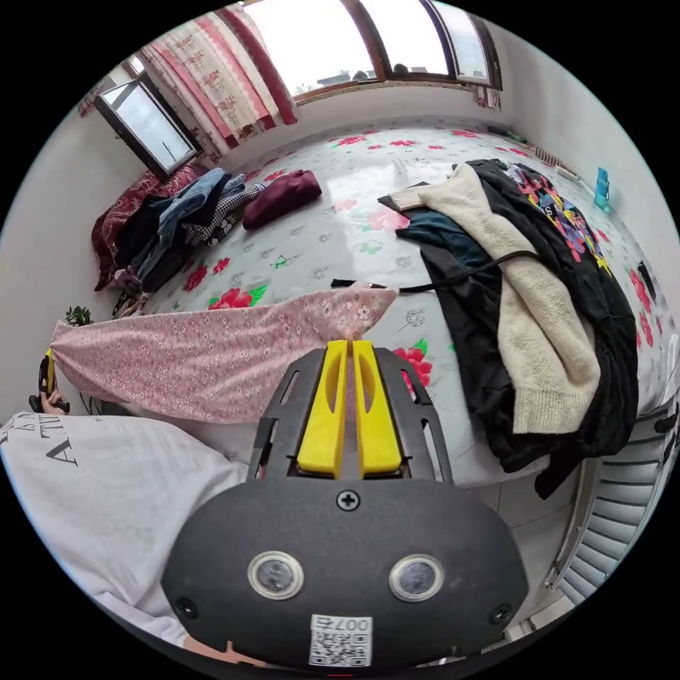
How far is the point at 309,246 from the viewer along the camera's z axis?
0.50 m

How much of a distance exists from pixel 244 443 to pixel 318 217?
2.125ft

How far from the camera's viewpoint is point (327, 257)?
462 millimetres

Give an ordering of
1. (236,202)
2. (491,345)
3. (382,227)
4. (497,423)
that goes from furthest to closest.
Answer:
(236,202)
(382,227)
(491,345)
(497,423)

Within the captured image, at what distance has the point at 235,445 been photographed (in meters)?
0.34

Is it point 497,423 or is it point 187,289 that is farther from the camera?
point 187,289

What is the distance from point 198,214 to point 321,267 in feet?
1.86

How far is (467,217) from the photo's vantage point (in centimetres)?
32.8

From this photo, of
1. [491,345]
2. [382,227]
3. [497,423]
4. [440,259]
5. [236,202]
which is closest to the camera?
[497,423]

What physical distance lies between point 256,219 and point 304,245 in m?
0.29

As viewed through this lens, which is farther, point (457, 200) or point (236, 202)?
point (236, 202)

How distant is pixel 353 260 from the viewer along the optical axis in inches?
17.19

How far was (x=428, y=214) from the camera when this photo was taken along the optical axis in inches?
15.94

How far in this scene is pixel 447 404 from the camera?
11.01 inches

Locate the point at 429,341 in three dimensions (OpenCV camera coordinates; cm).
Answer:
(15.3, -0.9, 32.5)

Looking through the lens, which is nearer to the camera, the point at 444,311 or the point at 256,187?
the point at 444,311

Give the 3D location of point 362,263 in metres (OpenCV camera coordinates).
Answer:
(0.047, -0.190, 0.426)

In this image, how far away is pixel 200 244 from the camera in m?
0.74

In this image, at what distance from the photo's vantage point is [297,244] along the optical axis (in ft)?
1.70

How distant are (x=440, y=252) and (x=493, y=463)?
0.41 m

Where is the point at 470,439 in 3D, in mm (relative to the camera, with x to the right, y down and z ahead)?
(199, 142, 247)

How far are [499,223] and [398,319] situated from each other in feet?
0.98

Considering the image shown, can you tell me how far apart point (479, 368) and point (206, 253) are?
1046 mm
